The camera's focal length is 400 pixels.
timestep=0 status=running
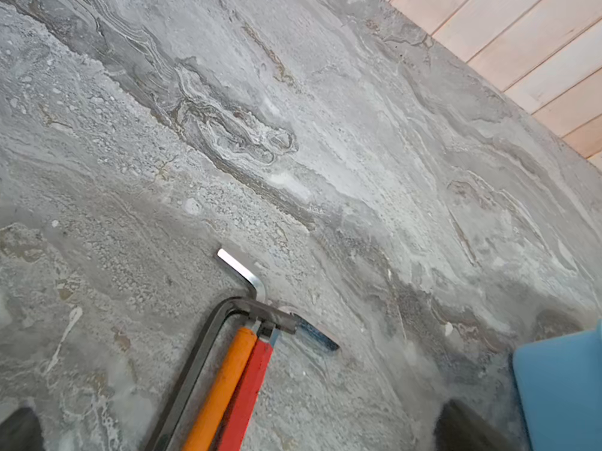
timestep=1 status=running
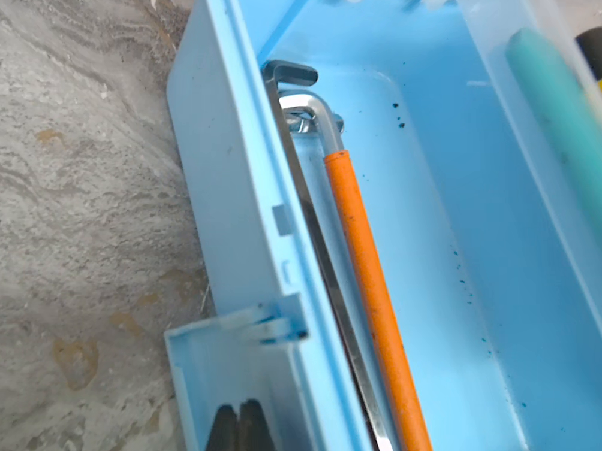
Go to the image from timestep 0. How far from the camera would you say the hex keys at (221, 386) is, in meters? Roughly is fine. 0.20 m
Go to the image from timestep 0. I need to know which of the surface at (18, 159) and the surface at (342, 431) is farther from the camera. The surface at (342, 431)
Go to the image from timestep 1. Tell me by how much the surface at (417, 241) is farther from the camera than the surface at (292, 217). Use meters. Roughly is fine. 0.12 m
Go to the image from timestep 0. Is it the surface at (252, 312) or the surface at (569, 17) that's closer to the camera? The surface at (252, 312)
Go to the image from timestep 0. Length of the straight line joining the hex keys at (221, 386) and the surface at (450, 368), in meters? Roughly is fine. 0.19 m
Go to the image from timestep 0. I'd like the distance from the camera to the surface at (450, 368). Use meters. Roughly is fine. 0.32 m
